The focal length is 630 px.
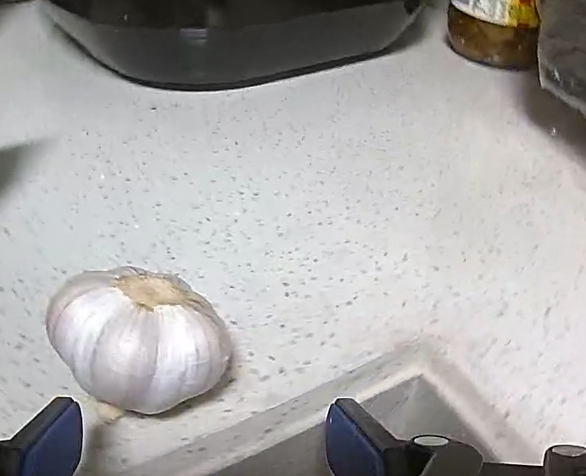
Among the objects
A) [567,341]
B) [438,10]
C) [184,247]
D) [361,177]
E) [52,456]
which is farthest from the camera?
[438,10]

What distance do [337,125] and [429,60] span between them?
0.388 ft

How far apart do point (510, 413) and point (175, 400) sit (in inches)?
4.15

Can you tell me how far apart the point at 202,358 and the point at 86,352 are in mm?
35

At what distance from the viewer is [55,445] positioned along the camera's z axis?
0.104 m

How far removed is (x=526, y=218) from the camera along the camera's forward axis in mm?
275

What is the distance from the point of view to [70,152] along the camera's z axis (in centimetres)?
31.2

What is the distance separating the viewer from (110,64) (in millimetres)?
378

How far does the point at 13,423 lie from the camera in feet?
0.570

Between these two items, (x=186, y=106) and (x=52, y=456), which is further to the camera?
(x=186, y=106)

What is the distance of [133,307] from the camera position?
0.179m

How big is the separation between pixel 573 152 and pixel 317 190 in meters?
0.152

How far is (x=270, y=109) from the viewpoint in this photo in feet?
1.138

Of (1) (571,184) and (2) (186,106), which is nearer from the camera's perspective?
(1) (571,184)

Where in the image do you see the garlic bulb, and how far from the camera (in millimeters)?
[141,336], 174 millimeters

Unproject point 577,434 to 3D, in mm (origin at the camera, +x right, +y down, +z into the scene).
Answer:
(93, 61, 181)

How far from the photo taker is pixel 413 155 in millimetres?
314

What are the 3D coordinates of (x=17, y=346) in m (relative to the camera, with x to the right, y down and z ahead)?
(-0.095, 0.038, 0.201)
